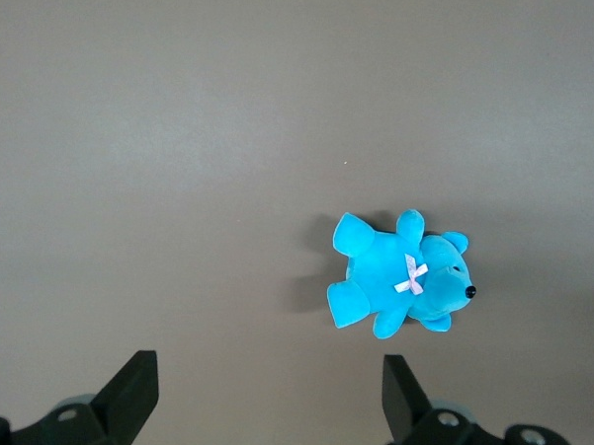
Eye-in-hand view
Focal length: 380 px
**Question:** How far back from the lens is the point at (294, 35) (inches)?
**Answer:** Around 19.9 inches.

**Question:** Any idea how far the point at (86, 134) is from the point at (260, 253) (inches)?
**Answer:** Around 11.6 inches.

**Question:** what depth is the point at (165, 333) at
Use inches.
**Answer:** Around 22.6 inches.

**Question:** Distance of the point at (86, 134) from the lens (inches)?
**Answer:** Around 21.1 inches.

